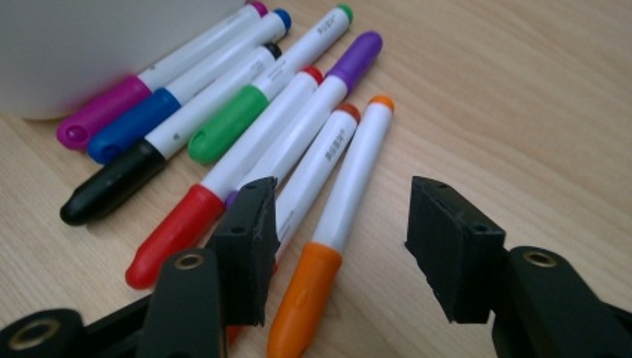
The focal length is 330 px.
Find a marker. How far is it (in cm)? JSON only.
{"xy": [292, 331], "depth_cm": 11.7}
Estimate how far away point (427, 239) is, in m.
0.089
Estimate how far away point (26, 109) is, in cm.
14.7
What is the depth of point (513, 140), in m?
0.177
